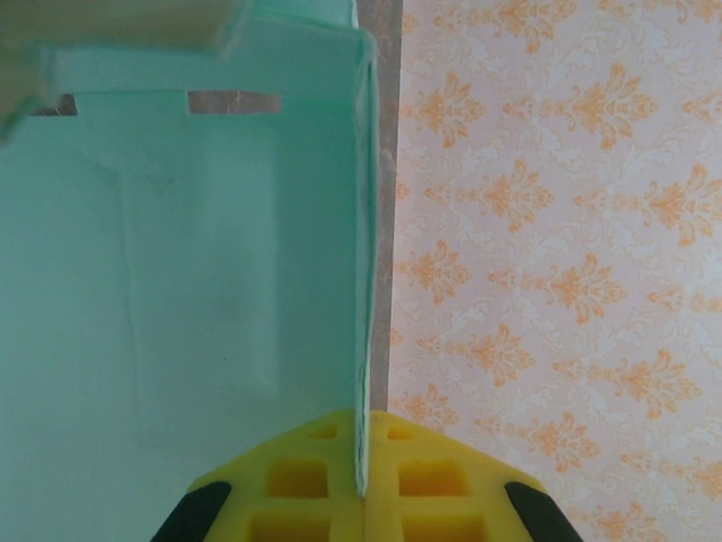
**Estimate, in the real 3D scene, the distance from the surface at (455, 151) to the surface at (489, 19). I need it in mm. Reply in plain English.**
The straight-line distance between the surface at (455, 151) and the surface at (489, 19) is 104 mm.

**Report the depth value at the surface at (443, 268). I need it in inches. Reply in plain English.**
Along the camera's viewing axis, the surface at (443, 268) is 15.9 in out.

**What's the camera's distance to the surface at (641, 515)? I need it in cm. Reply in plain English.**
In this image, the depth of the surface at (641, 515) is roughly 37.5 cm.

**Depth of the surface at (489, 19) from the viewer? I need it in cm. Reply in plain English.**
The range from the camera to the surface at (489, 19) is 34.8 cm.

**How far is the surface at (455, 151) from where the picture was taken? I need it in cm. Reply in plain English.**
Relative to the camera, the surface at (455, 151) sits at a depth of 37.8 cm.

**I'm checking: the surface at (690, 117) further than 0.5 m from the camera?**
No.

